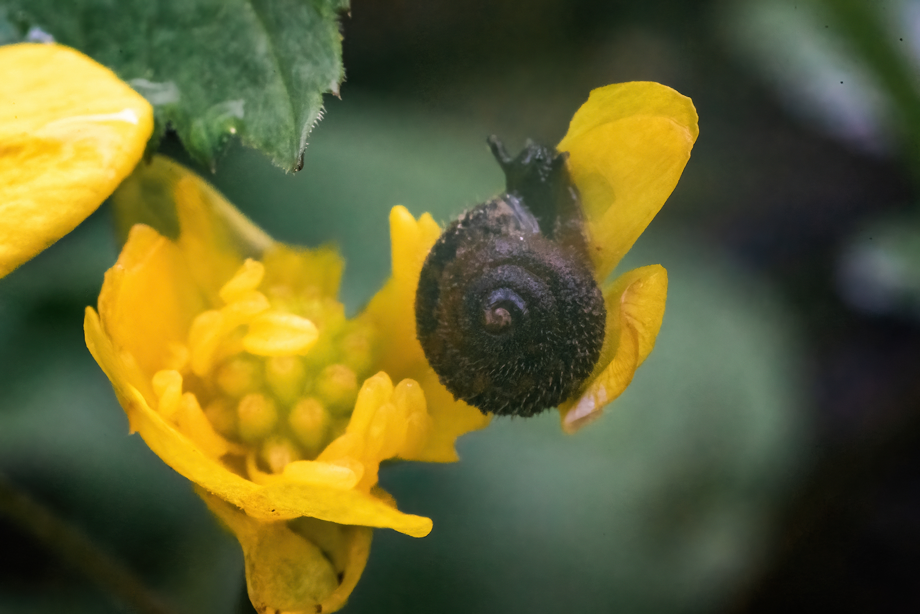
The yellow petal with curled edge at (230, 482) has a depth from the camera of 3.7 centimetres.
The depth of the flower center at (267, 372) is 4.4 centimetres.
Pixel (444, 286) is at a depth of 3.9 centimetres.
Looking through the camera, pixel (173, 19) is about 4.3 centimetres away.
From where the picture was taken, pixel (179, 81) is about 4.3 centimetres away.
The estimated depth of pixel (199, 101) from the camera is 4.3 centimetres.
The segment joining the flower center at (267, 372) and pixel (199, 101) has a length of 1.0 centimetres.
